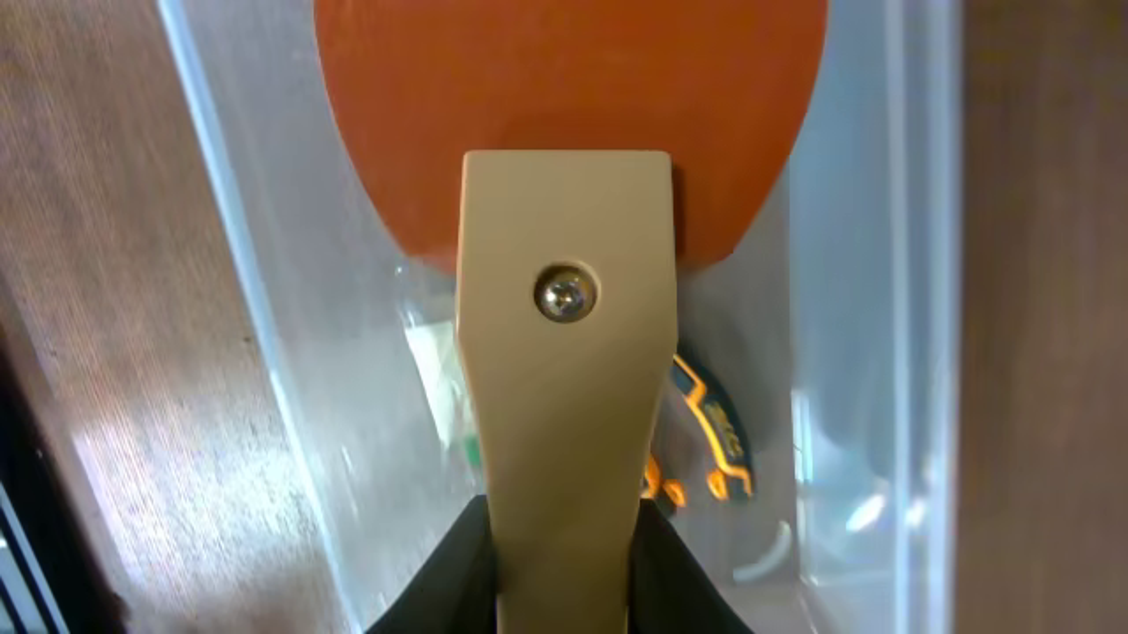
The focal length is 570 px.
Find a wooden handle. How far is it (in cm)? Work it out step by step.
Position in the image: (561, 208)
Edges: (471, 392), (658, 392)
Apparent span = 658 - 471 = 187 px
Actual span ≈ 2.4 cm
Depth = focal length · actual span / apparent span = 570 · 2.4 / 187 = 7.3 cm
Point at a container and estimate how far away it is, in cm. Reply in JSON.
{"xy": [816, 317], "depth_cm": 24.8}
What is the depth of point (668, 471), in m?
0.273
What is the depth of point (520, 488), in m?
0.077
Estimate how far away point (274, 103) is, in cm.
24.6
